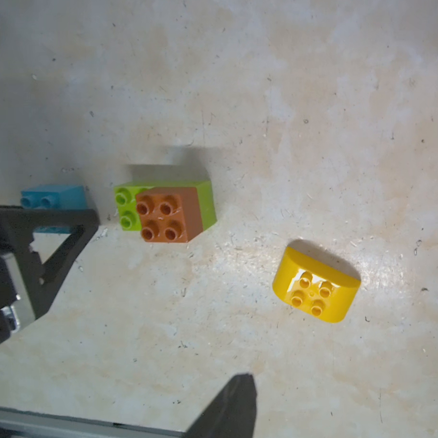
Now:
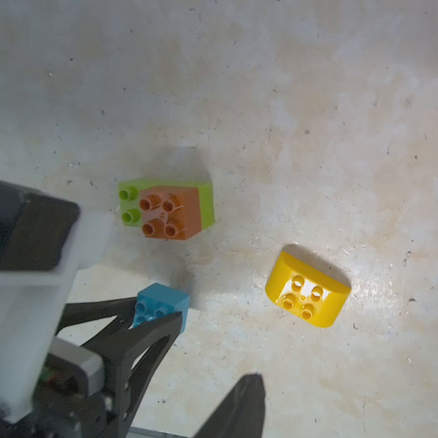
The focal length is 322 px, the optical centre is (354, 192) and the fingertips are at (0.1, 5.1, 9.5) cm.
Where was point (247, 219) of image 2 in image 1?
[249, 216]
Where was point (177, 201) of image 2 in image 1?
[175, 203]
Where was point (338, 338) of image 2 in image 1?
[350, 331]
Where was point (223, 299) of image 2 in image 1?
[230, 298]
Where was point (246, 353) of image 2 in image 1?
[257, 351]
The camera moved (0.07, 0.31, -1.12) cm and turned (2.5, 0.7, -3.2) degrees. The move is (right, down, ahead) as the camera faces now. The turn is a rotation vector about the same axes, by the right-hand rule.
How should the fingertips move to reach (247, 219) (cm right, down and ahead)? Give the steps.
Match in image 1: (249, 216)
Lens distortion: small
Without the rotation = (249, 216) rotated by (-2.5, -0.7, 3.2) degrees = (243, 224)
Parallax in y = 224 - 219 = 5 px, too small to triangulate
Depth by eye ~ 25.3 cm
Right of the camera ~ -8.4 cm
Down from the camera ~ 1.9 cm
From the fingertips = (right, down, depth) - fingertips = (-8.4, 1.9, 25.3) - (0.1, 5.1, 9.5) = (-8.5, -3.2, 15.8) cm
Would the fingertips close on that exact spot? no
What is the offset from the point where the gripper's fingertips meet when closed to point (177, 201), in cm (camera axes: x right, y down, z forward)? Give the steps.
Match in image 1: (175, 203)
Lens distortion: small
Without the rotation = (175, 203) rotated by (-2.5, -0.7, 3.2) degrees = (169, 207)
Parallax in x = 169 - 177 = -8 px, too small to triangulate
Depth by eye ~ 21.2 cm
Right of the camera = (x - centre x) * depth / focal length = (177 - 354) * 21.2 / 322 = -11.7 cm
Down from the camera = (y - centre y) * depth / focal length = (201 - 192) * 21.2 / 322 = 0.6 cm
From the fingertips = (right, down, depth) - fingertips = (-11.7, 0.6, 21.2) - (0.1, 5.1, 9.5) = (-11.8, -4.5, 11.7) cm
Would the fingertips close on that exact spot? no
